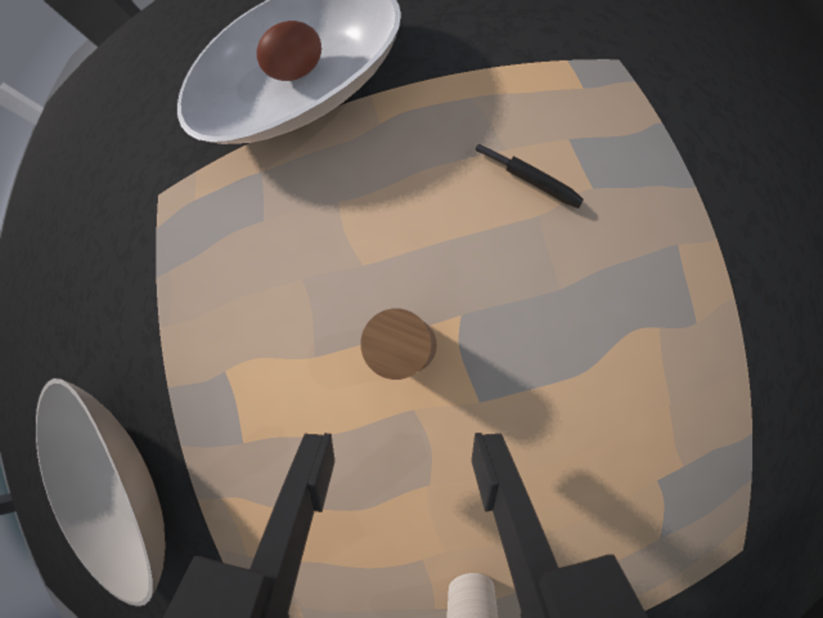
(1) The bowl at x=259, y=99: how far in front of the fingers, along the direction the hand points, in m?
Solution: About 0.110 m
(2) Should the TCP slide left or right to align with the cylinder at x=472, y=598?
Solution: Right
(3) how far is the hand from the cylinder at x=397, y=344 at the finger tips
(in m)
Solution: About 0.035 m
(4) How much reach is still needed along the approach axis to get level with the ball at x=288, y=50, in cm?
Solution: About 7.7 cm
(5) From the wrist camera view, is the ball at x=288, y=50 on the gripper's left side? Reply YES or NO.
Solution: YES
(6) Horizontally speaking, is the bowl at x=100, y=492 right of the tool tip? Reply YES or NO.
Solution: NO
